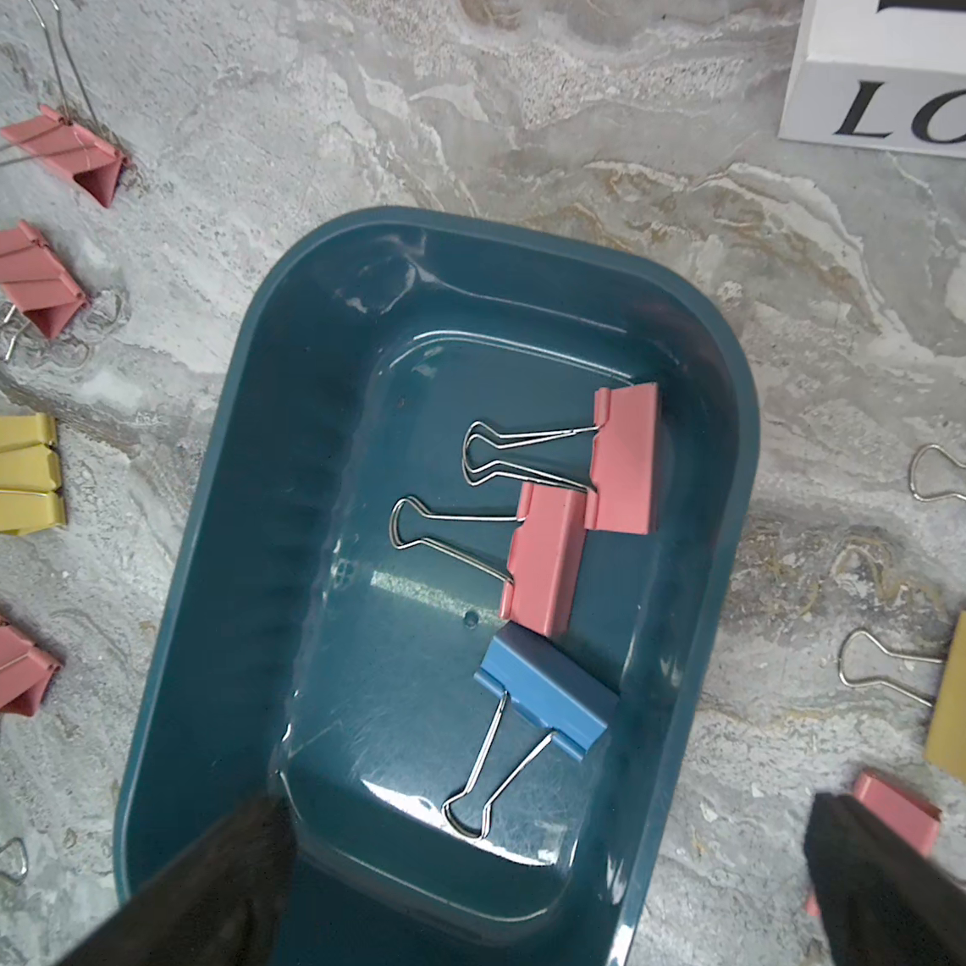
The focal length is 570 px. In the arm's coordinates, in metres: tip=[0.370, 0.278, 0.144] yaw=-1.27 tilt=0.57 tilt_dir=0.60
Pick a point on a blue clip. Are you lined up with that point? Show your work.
Blue clip: pixel (543, 695)
Spot straight below the gripper: (618, 670)
Gap right in the picture ≈ -0.026 m
Gap up in the picture ≈ -0.008 m
Picture right, in the arm's axes = (cos(yaw), sin(yaw)) = (cos(-1.27), sin(-1.27)) = (0.296, -0.955)
Picture up, in the arm's axes = (-sin(yaw), cos(yaw)) = (0.955, 0.296)
Move = gap right × picture right + gap up × picture up = -0.026 × (0.296, -0.955) + (-0.008) × (0.955, 0.296) = (-0.015, 0.022) m
New position = tip + move = (0.370, 0.278) + (-0.015, 0.022) = (0.355, 0.300) m
Length of the move = √((-0.015)² + 0.022²) = 0.027 m
Lined up (within 0.02 m)? 0.027 ≥ 0.02, so no
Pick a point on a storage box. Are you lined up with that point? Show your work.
Storage box: pixel (188, 617)
Spot straight below the gripper: (618, 670)
Gap right in the picture ≈ -0.136 m
Gap up in the picture ≈ 0.021 m
Picture right, in the arm's axes = (cos(yaw), sin(yaw)) = (cos(-1.27), sin(-1.27)) = (0.296, -0.955)
Picture up, in the arm's axes = (-sin(yaw), cos(yaw)) = (0.955, 0.296)
Move = gap right × picture right + gap up × picture up = -0.136 × (0.296, -0.955) + 0.021 × (0.955, 0.296) = (-0.020, 0.136) m
New position = tip + move = (0.370, 0.278) + (-0.020, 0.136) = (0.350, 0.414) m
Length of the move = √((-0.020)² + 0.136²) = 0.137 m
Lined up (within 0.02 m)? 0.137 ≥ 0.02, so no
